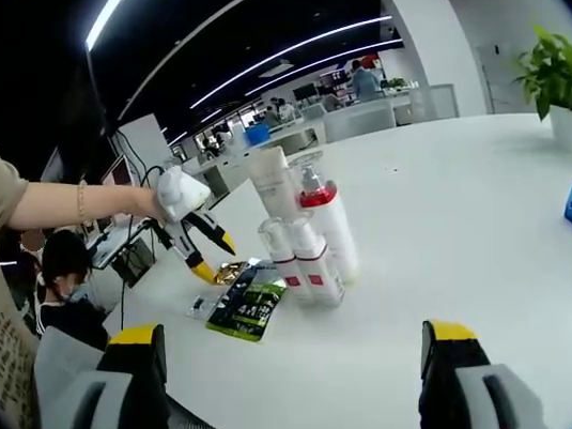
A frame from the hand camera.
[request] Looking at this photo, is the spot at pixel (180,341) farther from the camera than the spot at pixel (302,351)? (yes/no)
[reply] yes
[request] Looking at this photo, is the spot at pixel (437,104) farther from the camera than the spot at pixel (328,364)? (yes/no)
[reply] yes
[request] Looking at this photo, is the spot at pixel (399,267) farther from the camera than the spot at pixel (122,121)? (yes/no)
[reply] no
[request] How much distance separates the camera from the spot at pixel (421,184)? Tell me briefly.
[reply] 0.403 metres from the camera.
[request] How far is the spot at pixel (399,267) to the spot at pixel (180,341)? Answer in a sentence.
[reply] They're about 0.343 metres apart.
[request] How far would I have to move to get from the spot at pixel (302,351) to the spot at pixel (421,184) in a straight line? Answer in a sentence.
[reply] The distance is about 0.390 metres.
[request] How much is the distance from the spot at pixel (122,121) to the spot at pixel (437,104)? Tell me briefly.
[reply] About 5.205 metres apart.
